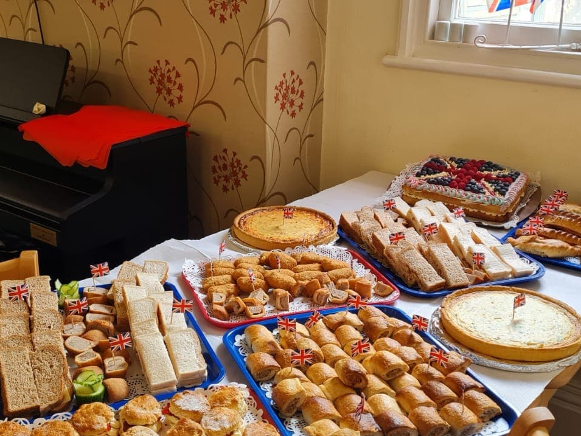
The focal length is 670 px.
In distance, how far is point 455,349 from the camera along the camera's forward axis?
4.09 feet

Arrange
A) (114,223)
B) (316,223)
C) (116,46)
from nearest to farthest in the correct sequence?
(316,223), (114,223), (116,46)

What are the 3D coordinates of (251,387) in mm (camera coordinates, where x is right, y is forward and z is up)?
(-65, 1099, -284)

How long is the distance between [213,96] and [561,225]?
1.27 metres

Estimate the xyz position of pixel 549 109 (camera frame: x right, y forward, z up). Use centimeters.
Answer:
(76, 199, 32)

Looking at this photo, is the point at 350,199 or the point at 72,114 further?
the point at 72,114

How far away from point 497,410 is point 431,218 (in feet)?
2.60

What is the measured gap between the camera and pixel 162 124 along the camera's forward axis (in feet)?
7.71

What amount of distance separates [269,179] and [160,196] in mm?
390

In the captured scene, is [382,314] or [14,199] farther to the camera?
[14,199]

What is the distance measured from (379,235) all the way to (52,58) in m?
1.55

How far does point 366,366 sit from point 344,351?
7cm

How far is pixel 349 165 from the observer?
2.50m

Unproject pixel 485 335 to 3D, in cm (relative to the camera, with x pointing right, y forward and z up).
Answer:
(37, 125, -22)

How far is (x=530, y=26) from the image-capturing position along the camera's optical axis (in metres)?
2.04

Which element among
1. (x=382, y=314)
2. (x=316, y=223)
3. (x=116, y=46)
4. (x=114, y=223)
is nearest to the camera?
(x=382, y=314)

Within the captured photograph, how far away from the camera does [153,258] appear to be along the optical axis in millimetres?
1600

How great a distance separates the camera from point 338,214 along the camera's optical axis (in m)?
1.94

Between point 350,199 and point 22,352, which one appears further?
point 350,199

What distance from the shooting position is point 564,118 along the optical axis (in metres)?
1.97

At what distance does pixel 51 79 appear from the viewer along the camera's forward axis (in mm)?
2490

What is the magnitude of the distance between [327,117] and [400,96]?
319 mm

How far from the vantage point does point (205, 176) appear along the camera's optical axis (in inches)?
100
